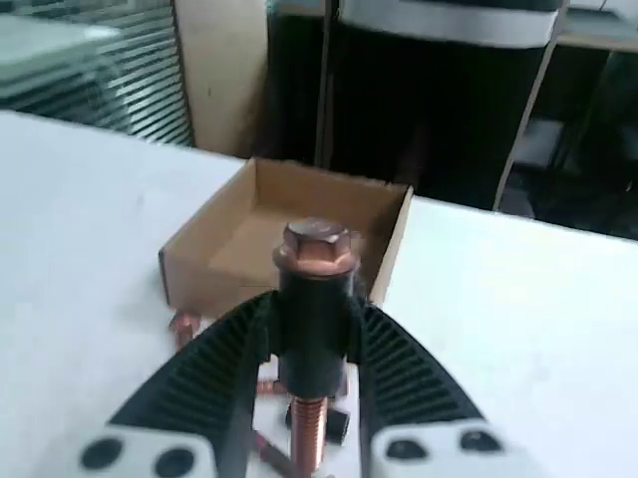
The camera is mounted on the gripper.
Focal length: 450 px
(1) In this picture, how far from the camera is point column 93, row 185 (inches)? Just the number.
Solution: 18.7
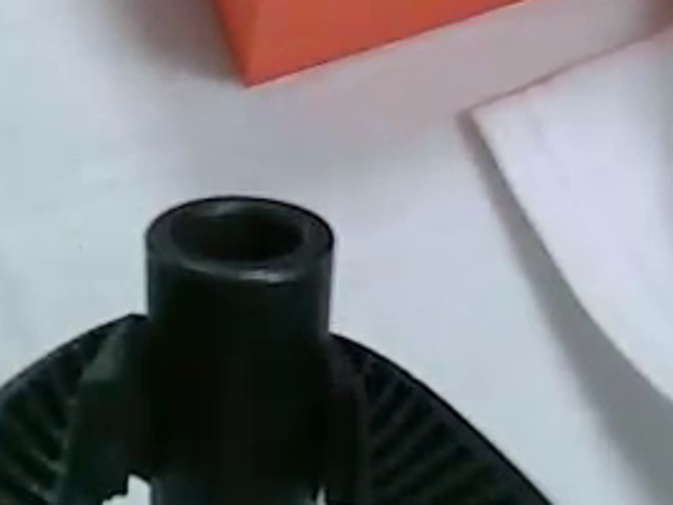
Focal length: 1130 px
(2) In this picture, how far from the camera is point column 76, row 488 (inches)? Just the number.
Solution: 4.4
